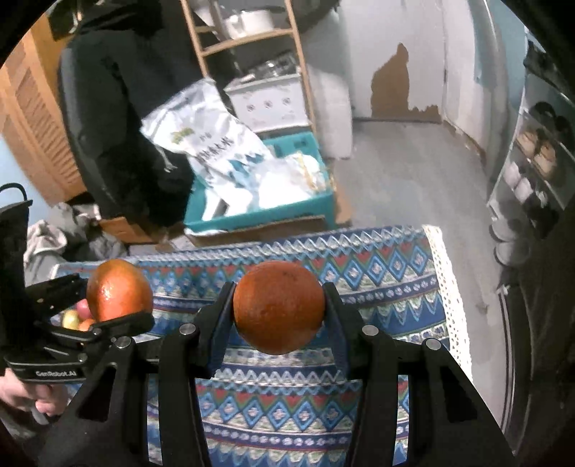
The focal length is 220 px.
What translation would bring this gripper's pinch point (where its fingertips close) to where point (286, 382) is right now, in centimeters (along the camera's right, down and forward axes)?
(1.1, 16.7, 12.3)

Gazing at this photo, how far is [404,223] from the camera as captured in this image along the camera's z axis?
2.565 ft

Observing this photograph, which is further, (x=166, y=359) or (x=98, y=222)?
(x=98, y=222)

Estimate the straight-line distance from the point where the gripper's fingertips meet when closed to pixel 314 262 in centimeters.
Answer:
21.9

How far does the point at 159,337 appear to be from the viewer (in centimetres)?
31.9

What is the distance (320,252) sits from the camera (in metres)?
0.344

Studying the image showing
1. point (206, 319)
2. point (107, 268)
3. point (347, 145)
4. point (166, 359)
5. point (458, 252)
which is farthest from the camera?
point (347, 145)

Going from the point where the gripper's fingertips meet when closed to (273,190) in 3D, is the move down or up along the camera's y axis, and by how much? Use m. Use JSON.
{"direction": "up", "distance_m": 0.131}

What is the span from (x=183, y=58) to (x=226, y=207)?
1.666ft

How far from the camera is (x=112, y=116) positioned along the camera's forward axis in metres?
0.401

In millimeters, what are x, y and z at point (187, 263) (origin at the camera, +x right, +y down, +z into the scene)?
(-169, 58, 387)

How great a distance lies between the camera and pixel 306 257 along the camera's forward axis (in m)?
0.346

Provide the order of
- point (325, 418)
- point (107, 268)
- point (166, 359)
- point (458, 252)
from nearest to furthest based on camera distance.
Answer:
point (166, 359), point (107, 268), point (325, 418), point (458, 252)

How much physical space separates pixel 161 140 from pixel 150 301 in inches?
16.93

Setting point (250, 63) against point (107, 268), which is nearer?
point (107, 268)

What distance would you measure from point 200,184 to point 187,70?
36.7cm

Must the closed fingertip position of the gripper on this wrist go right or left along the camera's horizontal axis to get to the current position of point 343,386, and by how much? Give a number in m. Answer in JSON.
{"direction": "right", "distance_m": 0.085}

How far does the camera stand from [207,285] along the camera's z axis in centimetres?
36.4

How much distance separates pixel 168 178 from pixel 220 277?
16.69 inches

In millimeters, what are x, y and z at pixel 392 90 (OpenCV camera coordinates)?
(754, -932, 1091)

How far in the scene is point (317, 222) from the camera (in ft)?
1.654

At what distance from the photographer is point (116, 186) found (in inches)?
20.33

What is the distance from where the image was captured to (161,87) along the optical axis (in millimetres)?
441

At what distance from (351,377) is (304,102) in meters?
0.654

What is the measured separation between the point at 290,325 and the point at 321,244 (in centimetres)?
26.7

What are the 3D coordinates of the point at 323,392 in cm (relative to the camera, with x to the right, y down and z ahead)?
(6.0, 21.0, 23.2)

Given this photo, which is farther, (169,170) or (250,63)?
(250,63)
